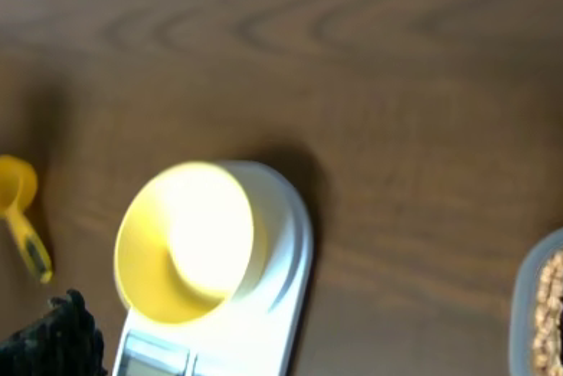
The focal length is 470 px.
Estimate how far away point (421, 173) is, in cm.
37.9
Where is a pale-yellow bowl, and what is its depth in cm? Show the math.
Pixel: (186, 251)
Endpoints: (152, 181), (215, 308)
Apparent span = sqrt((215 - 152)^2 + (308 - 181)^2) = 142 px
True span: about 11.0 cm
Distance = focal length * true span / apparent span = 470 * 11.0 / 142 = 36.4 cm
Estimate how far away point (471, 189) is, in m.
0.360
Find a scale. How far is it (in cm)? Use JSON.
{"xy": [202, 369], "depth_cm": 36.5}
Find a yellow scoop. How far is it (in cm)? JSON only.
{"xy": [7, 185], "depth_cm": 52.3}
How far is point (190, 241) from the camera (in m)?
0.383
